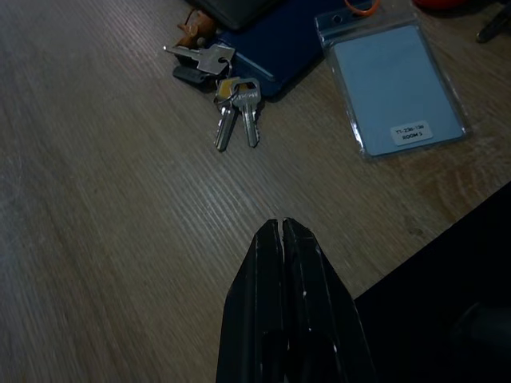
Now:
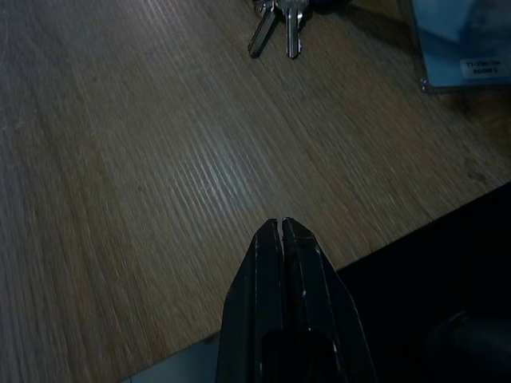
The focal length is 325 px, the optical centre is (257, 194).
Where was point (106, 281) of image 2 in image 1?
[130, 366]
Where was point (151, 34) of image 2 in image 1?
[135, 143]
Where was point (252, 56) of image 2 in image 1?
[220, 150]
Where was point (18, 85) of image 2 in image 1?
[36, 206]
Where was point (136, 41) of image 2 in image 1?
[123, 152]
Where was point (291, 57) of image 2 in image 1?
[252, 146]
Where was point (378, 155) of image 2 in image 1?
[333, 224]
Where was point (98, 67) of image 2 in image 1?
[96, 180]
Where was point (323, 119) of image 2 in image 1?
[285, 199]
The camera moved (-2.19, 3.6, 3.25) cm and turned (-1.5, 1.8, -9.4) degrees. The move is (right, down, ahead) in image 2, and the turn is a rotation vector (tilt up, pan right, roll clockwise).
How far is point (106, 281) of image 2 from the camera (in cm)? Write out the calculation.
In image 1: (130, 366)
Lens distortion: small
With the camera's turn undone = (130, 366) rotated by (1.5, -1.8, 9.4) degrees = (94, 334)
Disparity in y = 334 - 281 = 53 px
Pixels from centre = 334 - 194 = 140 px
Depth = (focal length * move down - pixels from centre * move ahead) / disparity = (325 * 3.6 - 140 * 3.25) / 53 = (1170 - 455) / 53 = 715 / 53 = 13.5 cm
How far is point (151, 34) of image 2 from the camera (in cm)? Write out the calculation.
In image 1: (135, 143)
Lens distortion: small
With the camera's turn undone = (135, 143) rotated by (1.5, -1.8, 9.4) degrees = (133, 113)
Disparity in y = 113 - 34 = 79 px
Pixels from centre = 113 - 194 = -81 px
Depth = (focal length * move down - pixels from centre * move ahead) / disparity = (325 * 3.6 - (-81) * 3.25) / 79 = (1170 - (-263.25)) / 79 = 1433.25 / 79 = 18.1 cm
